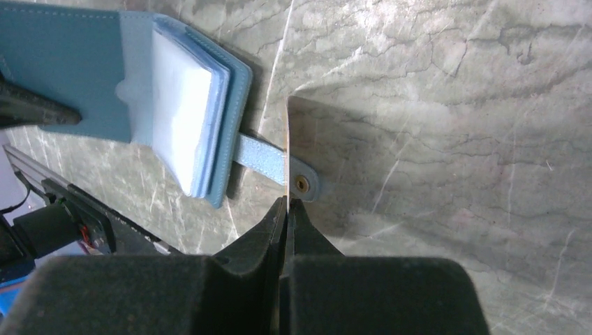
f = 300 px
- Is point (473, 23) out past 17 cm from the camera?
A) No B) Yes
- A
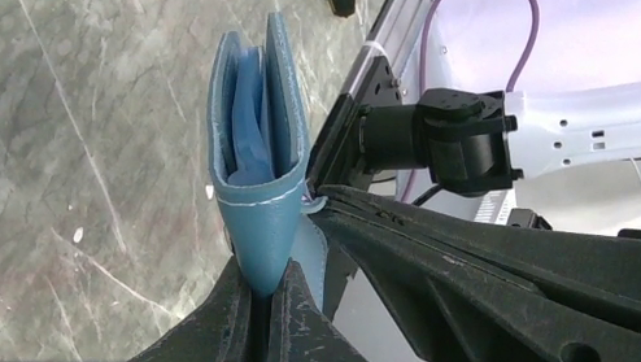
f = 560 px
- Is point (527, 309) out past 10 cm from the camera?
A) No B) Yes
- B
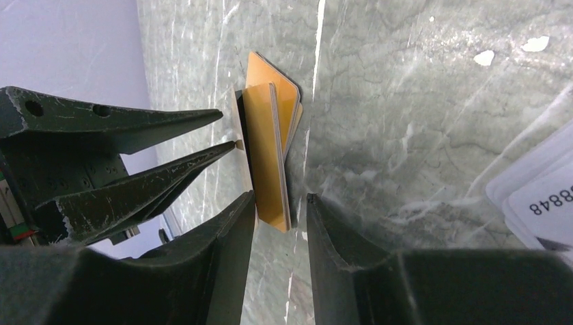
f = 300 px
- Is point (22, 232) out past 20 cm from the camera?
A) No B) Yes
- A
